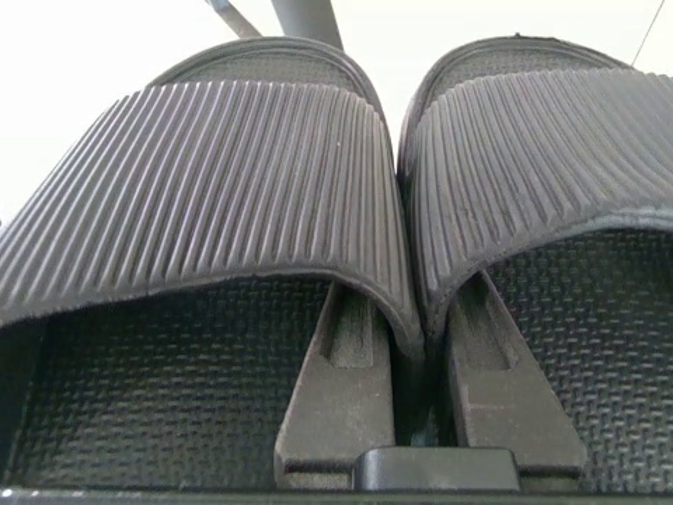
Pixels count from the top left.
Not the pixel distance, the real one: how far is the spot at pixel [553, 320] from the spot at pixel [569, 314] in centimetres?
0.6cm
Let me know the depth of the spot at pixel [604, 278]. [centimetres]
12.0cm
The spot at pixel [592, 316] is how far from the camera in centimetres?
11.6cm
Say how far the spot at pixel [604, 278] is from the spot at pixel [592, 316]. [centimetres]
1.2cm
